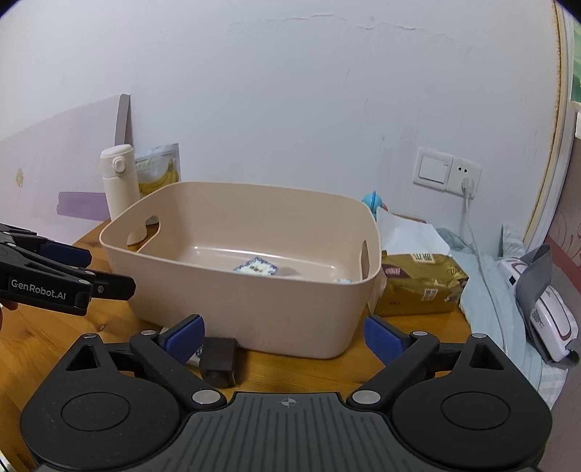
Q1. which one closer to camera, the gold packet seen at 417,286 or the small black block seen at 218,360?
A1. the small black block

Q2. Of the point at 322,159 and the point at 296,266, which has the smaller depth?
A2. the point at 296,266

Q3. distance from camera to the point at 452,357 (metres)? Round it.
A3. about 0.08 m

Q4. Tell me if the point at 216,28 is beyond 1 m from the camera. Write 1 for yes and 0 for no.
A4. 0

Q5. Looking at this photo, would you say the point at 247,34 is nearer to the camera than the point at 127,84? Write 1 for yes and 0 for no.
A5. 1

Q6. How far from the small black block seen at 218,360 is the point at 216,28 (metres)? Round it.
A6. about 0.70 m

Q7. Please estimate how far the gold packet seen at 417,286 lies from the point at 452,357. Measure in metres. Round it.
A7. about 0.25 m

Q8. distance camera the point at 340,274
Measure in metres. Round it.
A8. about 0.39 m

